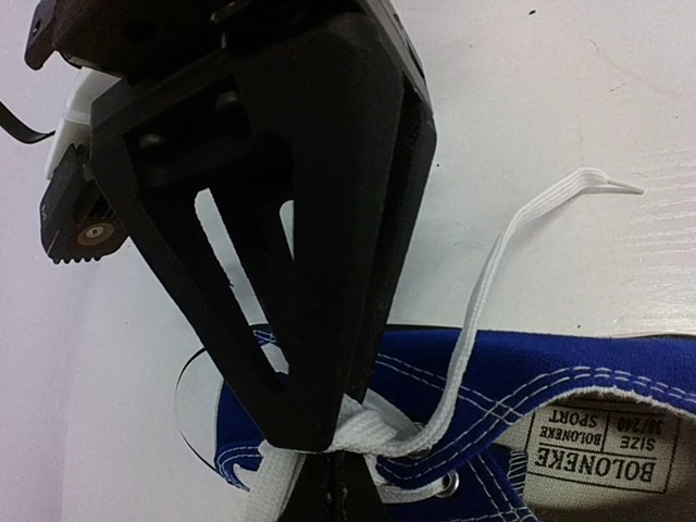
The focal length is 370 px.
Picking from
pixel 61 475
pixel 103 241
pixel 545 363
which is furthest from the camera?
pixel 61 475

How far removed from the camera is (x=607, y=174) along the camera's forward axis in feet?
0.405

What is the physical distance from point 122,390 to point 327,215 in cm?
34.5

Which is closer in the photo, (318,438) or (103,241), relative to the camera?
(318,438)

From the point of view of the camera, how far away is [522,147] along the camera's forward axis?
0.152m

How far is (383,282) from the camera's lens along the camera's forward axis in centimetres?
8.4

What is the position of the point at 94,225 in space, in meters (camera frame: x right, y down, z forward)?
(-0.087, -0.010, 0.112)

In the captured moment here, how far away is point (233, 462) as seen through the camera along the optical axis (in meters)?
0.127

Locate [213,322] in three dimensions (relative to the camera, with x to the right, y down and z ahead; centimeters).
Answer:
(-2.5, 1.4, 7.1)

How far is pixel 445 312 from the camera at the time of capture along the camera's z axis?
0.149 m

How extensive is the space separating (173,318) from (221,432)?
0.526ft

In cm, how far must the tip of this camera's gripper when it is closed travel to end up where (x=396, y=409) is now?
2.0

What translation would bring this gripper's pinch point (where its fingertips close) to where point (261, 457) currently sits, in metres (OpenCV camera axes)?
(-0.027, 0.019, 0.021)

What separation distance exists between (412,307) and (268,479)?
0.330 feet

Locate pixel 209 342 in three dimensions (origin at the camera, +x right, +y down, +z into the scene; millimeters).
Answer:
(-27, 18, 73)

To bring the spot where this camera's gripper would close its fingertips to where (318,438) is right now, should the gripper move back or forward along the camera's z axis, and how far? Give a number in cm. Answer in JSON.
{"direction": "back", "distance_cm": 2.3}

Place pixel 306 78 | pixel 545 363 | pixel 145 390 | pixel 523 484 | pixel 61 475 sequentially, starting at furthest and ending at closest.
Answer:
pixel 61 475, pixel 145 390, pixel 523 484, pixel 545 363, pixel 306 78

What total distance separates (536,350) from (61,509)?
624 mm

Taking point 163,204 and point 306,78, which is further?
point 163,204

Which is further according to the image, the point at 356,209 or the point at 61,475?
the point at 61,475

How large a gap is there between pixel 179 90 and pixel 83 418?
46.4 centimetres

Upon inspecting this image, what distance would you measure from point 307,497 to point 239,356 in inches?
1.26

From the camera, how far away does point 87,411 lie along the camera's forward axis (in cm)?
34.1

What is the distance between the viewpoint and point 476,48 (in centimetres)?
18.6

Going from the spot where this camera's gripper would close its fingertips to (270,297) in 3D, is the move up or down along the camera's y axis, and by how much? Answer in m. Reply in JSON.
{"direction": "up", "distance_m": 0.040}

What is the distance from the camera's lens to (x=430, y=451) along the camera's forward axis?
0.076 m

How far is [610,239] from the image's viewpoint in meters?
0.116
